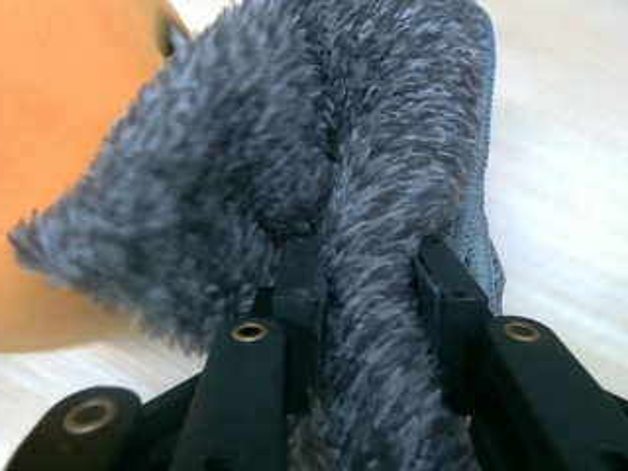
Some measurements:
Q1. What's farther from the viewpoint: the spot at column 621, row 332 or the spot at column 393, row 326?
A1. The spot at column 621, row 332.

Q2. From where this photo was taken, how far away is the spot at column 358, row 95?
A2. About 0.106 m.

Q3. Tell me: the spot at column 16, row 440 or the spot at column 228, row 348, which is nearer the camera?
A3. The spot at column 228, row 348.

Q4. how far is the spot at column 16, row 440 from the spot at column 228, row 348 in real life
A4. About 0.130 m.

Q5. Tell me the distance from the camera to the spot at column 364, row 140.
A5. About 0.100 m.

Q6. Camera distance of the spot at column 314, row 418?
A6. About 0.080 m.

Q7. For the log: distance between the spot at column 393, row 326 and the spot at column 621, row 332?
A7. About 0.122 m.

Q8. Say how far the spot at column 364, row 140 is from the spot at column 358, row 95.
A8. About 0.014 m.

